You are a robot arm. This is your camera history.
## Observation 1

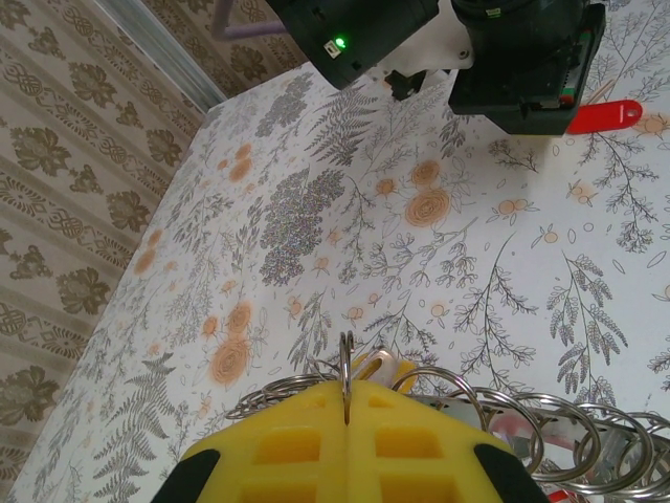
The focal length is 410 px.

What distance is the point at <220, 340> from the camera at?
38.9 centimetres.
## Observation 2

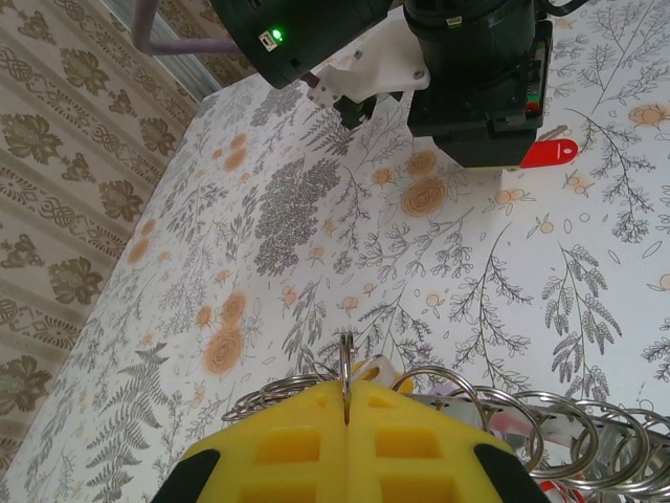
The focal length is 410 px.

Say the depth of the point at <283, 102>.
56.9 centimetres.
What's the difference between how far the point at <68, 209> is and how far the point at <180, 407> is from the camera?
20.4 centimetres.
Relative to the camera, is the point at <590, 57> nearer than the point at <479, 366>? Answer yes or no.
No.
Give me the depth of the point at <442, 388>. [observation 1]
25.4 centimetres.
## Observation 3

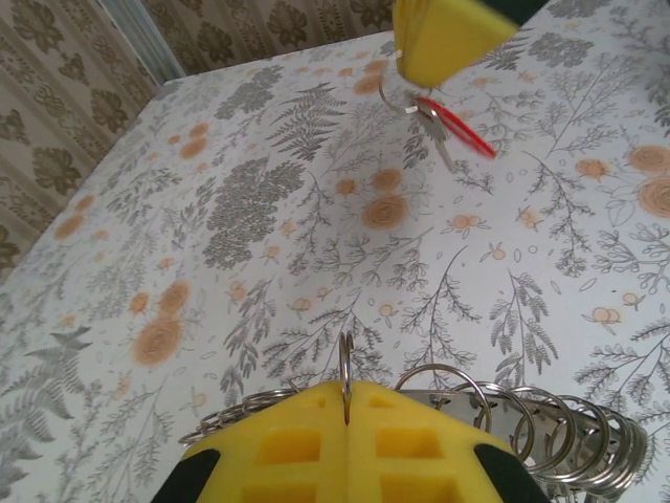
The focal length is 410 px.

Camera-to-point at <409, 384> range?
25.2 centimetres.
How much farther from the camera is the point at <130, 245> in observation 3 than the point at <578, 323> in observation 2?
20.9 centimetres.
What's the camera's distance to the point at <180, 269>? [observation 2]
47.4 centimetres.
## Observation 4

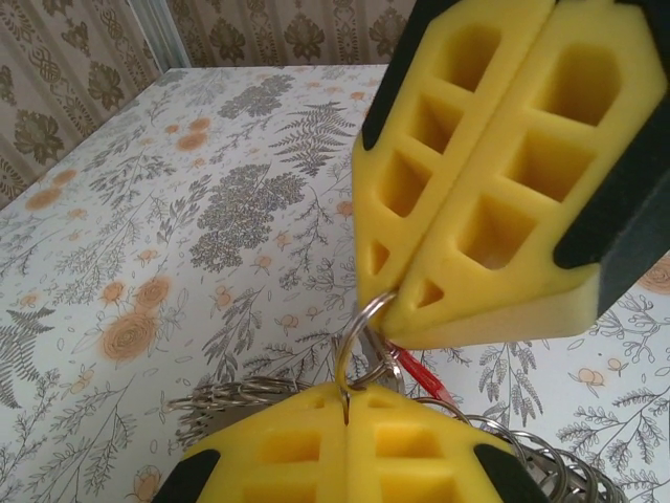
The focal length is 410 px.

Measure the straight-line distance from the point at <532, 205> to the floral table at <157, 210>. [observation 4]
43.0 centimetres.
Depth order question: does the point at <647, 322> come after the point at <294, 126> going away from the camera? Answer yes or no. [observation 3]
No.
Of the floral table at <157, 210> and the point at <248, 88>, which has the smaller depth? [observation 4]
The floral table at <157, 210>.
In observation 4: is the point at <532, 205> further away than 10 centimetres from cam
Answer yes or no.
No.
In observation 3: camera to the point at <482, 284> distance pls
28.0 centimetres.
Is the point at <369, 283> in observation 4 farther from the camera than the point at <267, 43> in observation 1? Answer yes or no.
No.
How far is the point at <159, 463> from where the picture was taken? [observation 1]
34.4 centimetres.
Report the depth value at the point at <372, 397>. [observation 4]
8.2 centimetres.
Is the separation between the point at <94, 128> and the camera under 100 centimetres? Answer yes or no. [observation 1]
Yes.
